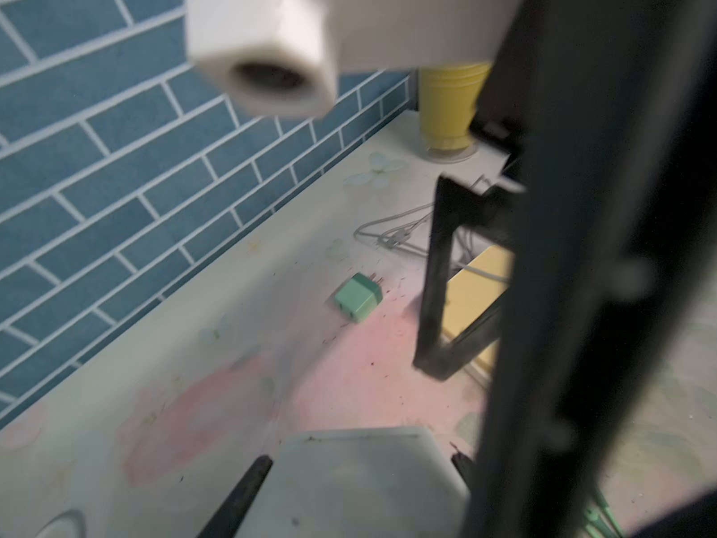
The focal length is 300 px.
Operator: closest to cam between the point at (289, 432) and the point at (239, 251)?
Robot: The point at (289, 432)
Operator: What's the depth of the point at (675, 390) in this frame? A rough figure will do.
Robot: 26cm
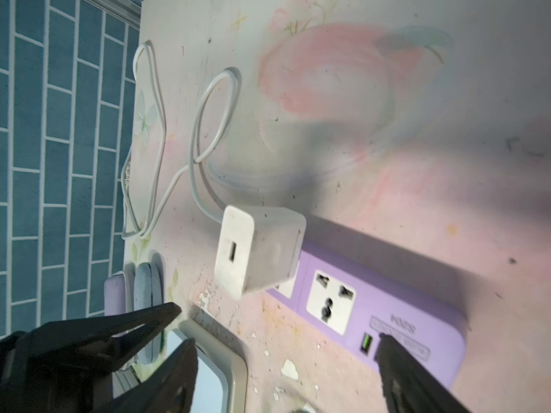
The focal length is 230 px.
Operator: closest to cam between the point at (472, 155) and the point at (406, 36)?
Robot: The point at (472, 155)
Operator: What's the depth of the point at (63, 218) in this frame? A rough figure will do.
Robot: 51cm
